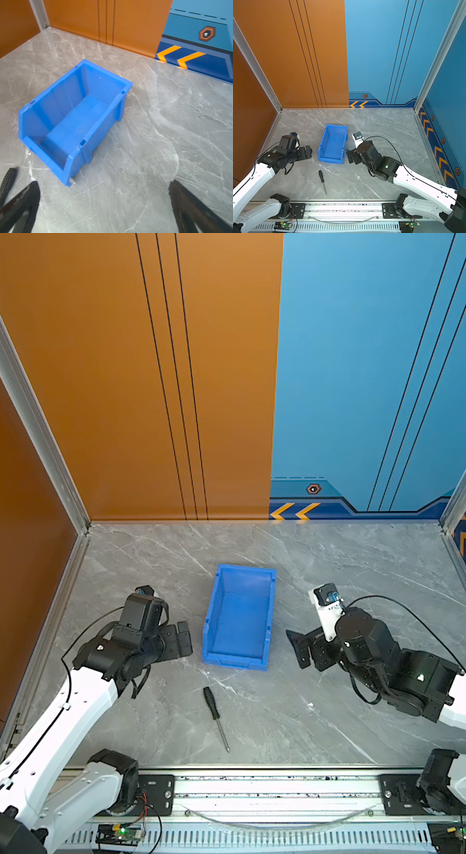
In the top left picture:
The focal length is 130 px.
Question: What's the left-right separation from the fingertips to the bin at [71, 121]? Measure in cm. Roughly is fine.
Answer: left by 9

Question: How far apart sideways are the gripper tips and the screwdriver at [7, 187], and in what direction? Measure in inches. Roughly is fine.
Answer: left by 8

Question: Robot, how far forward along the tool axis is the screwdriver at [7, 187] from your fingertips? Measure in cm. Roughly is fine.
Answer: 12

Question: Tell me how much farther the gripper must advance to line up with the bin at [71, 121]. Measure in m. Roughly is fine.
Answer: 0.27

